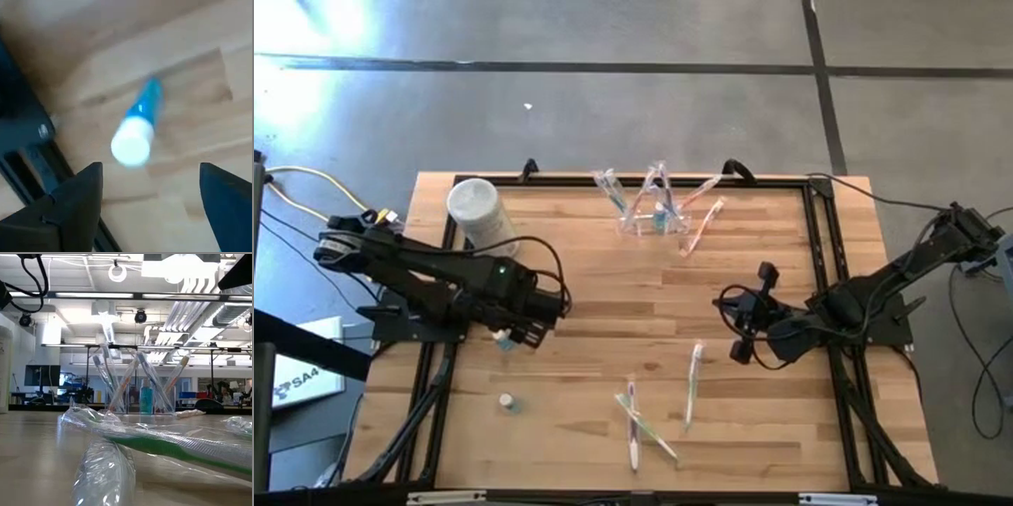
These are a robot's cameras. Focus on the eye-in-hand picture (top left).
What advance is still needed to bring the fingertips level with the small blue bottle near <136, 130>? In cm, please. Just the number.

3.2

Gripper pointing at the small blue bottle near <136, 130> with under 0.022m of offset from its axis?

Yes.

